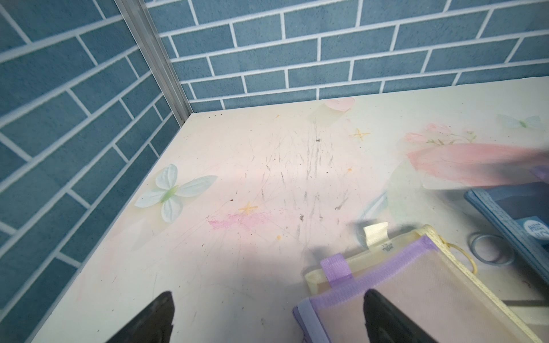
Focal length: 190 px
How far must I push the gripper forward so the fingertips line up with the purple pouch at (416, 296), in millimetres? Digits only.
33

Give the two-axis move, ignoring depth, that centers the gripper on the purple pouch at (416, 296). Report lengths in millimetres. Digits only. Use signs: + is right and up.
[115, -52]

